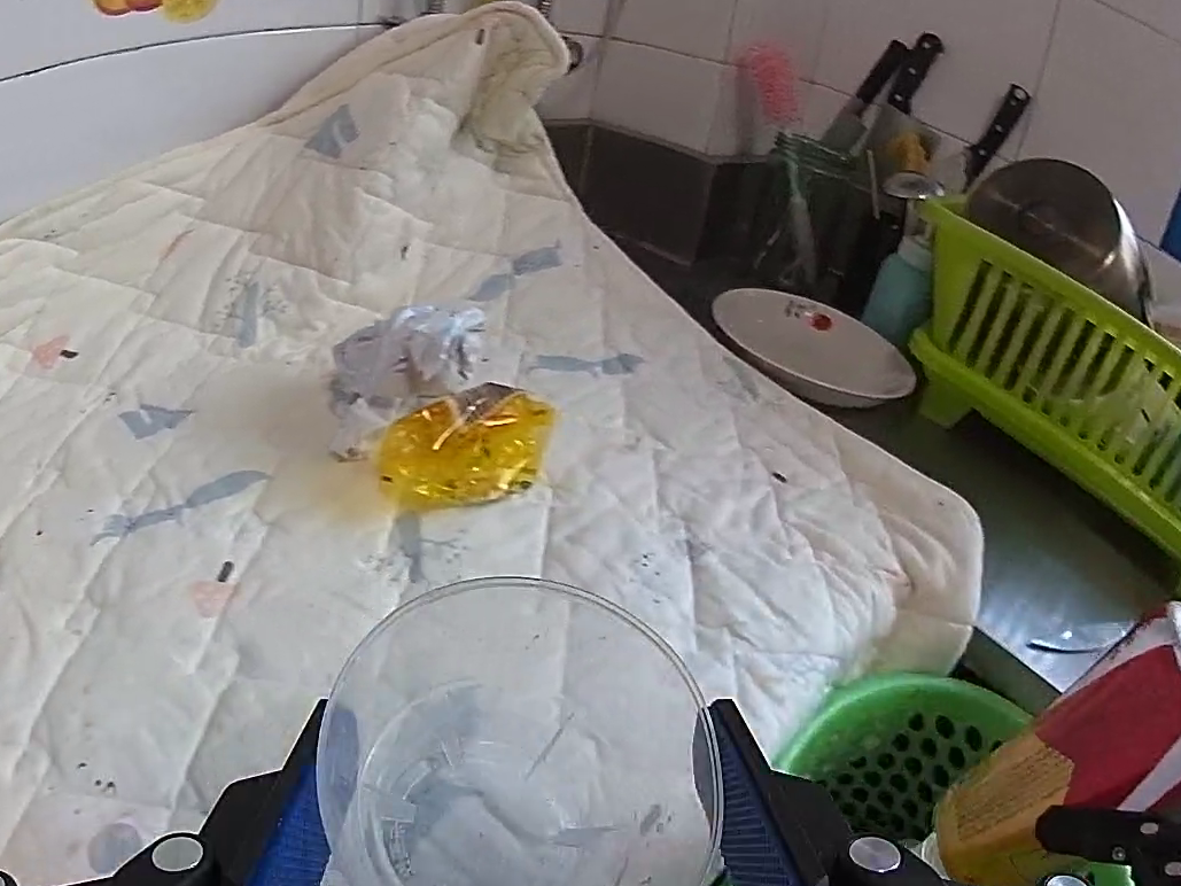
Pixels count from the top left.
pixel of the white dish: (808, 343)
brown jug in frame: no
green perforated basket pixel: (877, 768)
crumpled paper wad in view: yes
